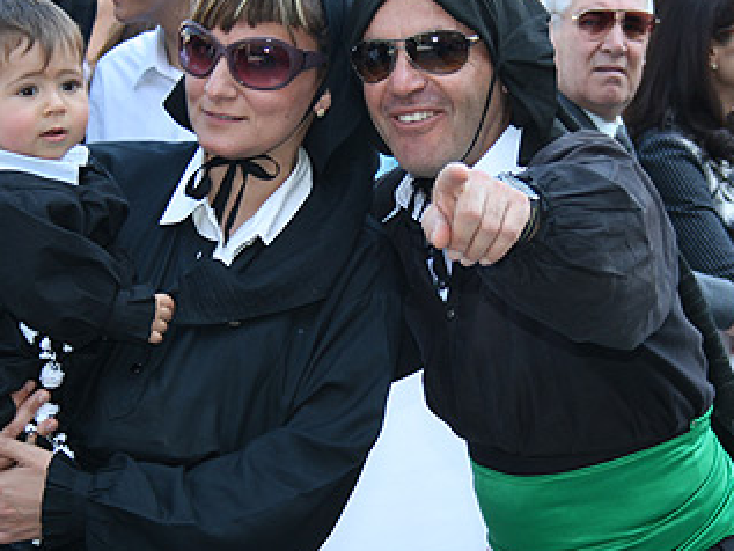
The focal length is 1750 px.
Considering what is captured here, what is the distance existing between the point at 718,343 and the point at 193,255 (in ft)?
3.36

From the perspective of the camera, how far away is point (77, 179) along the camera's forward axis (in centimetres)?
331

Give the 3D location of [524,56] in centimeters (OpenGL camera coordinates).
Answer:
(28, 39, -311)

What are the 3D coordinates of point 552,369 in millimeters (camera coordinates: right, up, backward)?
(324, -164, -3052)

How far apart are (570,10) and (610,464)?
2610 millimetres

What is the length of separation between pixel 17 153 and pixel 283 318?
653 mm

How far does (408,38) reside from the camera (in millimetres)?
3074

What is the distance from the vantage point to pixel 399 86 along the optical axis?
307 centimetres

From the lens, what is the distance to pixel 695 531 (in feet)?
10.7

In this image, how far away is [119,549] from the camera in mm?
3012

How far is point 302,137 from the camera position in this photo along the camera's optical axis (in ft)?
10.8

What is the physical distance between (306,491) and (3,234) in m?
0.71

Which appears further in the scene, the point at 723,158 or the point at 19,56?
the point at 723,158

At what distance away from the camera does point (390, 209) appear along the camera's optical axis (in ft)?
10.9

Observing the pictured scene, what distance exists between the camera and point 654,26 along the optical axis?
18.9ft

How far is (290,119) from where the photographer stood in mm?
3209

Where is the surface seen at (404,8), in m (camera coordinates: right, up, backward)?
(0.07, 0.47, -3.10)

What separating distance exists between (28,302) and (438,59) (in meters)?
0.83

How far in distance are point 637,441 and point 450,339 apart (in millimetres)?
393

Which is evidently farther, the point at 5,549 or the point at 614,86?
the point at 614,86
